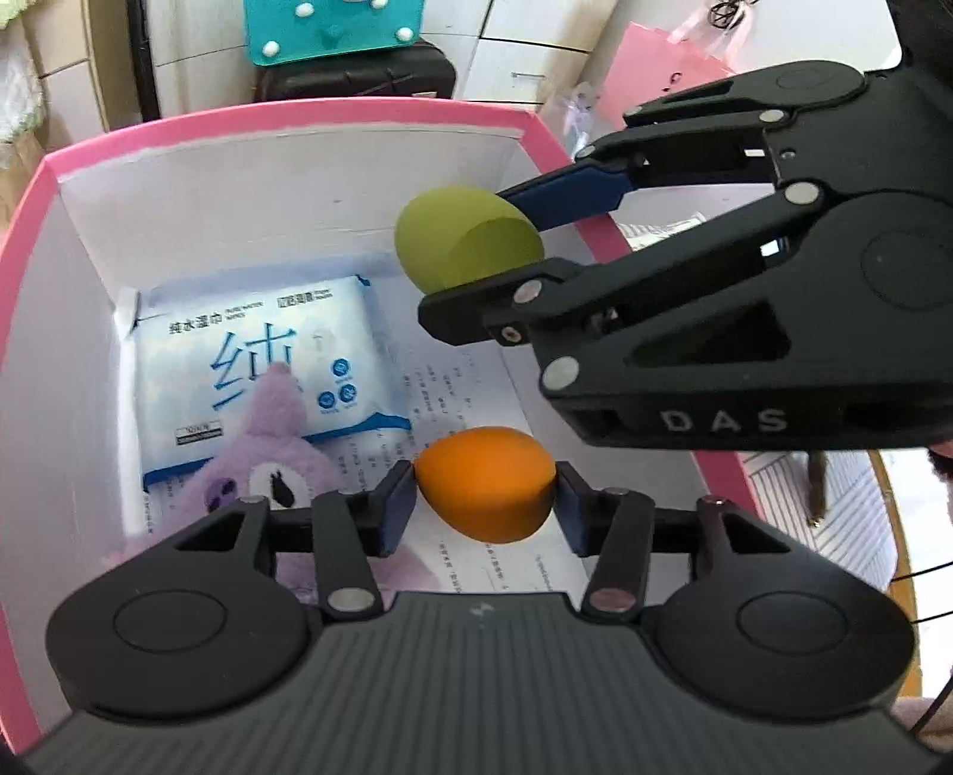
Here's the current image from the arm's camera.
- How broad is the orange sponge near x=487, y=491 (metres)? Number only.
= 0.044
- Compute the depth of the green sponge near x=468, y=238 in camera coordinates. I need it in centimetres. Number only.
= 11.8
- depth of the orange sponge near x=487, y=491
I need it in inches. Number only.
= 5.1
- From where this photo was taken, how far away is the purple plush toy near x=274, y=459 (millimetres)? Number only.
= 143
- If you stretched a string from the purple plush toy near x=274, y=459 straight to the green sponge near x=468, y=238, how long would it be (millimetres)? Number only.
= 99
